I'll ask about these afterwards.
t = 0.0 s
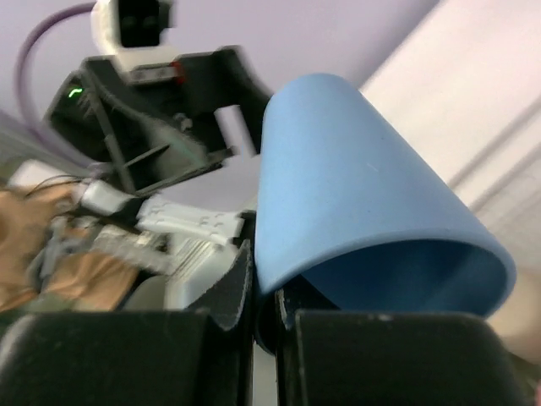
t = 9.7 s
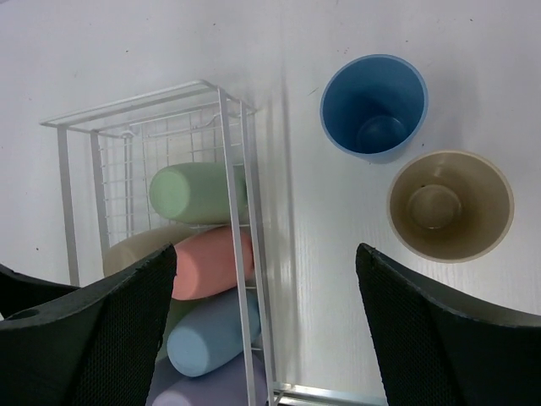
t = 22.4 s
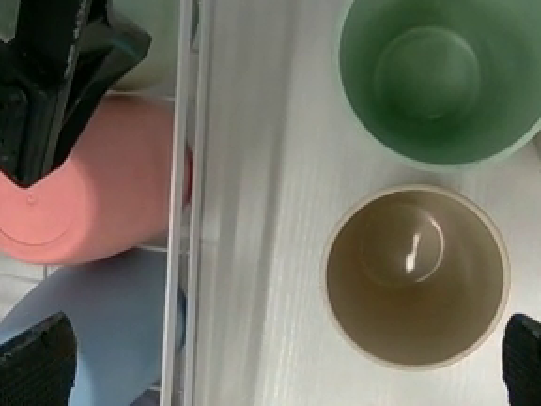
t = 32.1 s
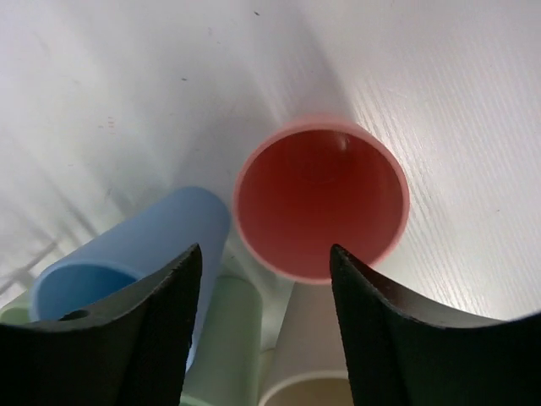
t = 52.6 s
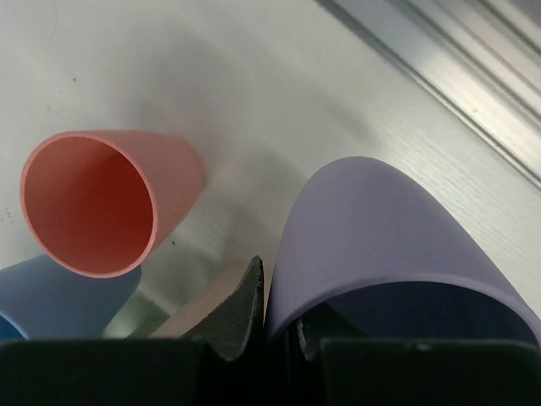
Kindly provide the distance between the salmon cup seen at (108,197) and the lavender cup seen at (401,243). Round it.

22 centimetres

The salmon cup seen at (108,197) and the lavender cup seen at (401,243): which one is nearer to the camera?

the lavender cup

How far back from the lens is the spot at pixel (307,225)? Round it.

12 centimetres

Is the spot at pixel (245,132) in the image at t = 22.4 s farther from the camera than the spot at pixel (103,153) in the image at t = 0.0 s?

yes

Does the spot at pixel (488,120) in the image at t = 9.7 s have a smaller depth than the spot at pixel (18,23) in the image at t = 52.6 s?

no

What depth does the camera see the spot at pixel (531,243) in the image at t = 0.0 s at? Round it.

35 centimetres

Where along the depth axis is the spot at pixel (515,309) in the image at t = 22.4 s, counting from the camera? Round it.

40 centimetres

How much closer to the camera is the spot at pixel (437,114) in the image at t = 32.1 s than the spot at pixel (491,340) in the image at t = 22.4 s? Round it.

18 centimetres

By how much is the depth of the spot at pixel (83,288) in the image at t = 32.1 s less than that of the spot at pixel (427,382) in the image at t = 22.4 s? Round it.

22 centimetres

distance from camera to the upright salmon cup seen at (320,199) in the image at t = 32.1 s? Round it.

23 centimetres

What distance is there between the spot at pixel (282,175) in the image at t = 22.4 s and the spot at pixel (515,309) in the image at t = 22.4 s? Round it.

15 centimetres

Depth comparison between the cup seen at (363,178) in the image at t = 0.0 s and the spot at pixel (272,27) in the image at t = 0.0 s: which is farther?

the spot at pixel (272,27) in the image at t = 0.0 s

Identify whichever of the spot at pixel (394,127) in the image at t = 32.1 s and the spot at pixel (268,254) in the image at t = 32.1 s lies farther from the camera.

the spot at pixel (394,127) in the image at t = 32.1 s

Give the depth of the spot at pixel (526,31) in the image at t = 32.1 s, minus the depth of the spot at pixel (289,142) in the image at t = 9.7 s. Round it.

-24 centimetres

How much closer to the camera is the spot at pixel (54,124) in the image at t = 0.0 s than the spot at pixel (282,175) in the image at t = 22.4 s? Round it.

11 centimetres

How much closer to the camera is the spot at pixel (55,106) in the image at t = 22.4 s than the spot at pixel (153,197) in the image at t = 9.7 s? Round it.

11 centimetres

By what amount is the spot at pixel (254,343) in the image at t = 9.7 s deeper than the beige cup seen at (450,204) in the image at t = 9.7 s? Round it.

6 centimetres

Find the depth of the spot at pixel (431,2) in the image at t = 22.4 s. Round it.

35 centimetres

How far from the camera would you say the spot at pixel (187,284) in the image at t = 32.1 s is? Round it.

12 centimetres

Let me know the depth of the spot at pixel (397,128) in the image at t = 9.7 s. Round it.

39 centimetres

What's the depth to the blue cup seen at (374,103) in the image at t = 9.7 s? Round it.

36 centimetres

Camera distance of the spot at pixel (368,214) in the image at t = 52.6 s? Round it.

11 centimetres

